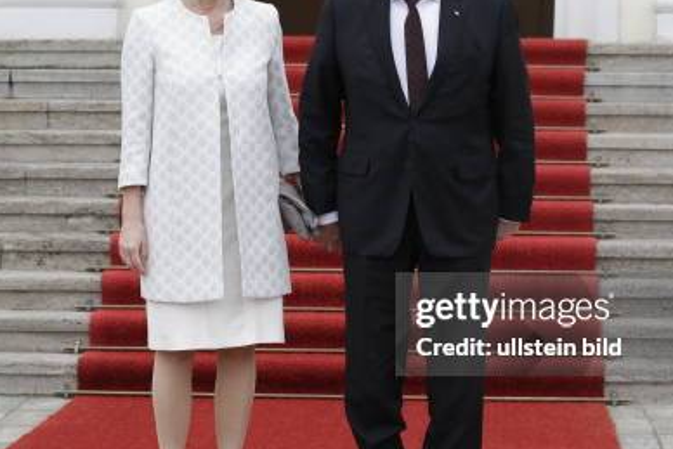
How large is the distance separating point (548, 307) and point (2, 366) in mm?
2354

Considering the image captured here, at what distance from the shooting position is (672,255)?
13.2 meters

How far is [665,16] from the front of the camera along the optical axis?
54.4 feet

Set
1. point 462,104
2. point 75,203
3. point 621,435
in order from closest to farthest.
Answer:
point 462,104
point 621,435
point 75,203

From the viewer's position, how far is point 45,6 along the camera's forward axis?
16.6m

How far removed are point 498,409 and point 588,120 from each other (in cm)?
339

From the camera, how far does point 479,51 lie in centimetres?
857

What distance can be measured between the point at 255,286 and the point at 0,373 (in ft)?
13.2

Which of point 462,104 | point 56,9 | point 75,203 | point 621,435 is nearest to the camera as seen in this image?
point 462,104

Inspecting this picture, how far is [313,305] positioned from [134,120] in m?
4.49

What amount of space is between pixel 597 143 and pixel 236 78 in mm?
6196

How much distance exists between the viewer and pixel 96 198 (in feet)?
46.6

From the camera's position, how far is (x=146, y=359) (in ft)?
40.9

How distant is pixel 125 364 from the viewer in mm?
12474

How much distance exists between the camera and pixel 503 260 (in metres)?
13.4

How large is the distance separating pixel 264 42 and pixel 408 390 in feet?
12.4

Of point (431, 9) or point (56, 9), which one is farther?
point (56, 9)

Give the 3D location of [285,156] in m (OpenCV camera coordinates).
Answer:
(-0.15, -0.20, 8.91)

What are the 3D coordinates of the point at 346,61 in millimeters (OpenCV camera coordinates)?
(27, -464, 8649)

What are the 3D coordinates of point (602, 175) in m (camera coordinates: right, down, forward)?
(1.25, -0.23, 14.25)

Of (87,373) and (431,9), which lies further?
(87,373)

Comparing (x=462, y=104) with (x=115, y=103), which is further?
(x=115, y=103)

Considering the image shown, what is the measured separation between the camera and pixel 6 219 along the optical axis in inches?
548
